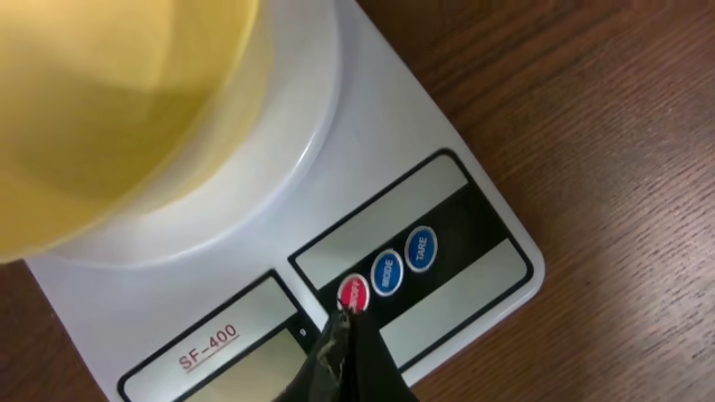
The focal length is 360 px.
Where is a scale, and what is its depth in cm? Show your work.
Position in the image: (375, 225)
Edge pixels: (93, 376), (444, 118)
Size in pixels = √((444 - 93)² + (376 - 118)²) = 436 px
True size ≈ 15.3 cm
Depth = focal length · true size / size in pixels = 360 · 15.3 / 436 = 12.6 cm
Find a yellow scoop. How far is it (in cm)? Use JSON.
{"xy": [117, 66], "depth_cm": 11.6}
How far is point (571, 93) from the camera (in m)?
0.149
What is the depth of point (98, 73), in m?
0.116
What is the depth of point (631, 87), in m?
0.148
